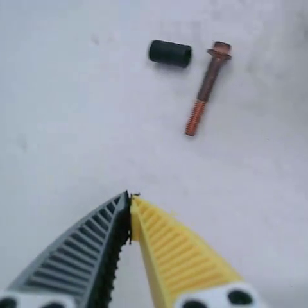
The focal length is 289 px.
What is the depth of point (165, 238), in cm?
9.8
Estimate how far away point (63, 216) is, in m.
0.308
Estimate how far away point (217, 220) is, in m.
0.231
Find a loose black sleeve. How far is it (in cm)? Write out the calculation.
Location: (169, 52)
Edge pixels: (149, 50), (191, 57)
Apparent span = √((191 - 149)² + (57 - 50)²) = 43 px
Physical span ≈ 3.7 cm
Distance from the camera = focal length × physical span / apparent span = 289 × 3.7 / 43 = 24.9 cm
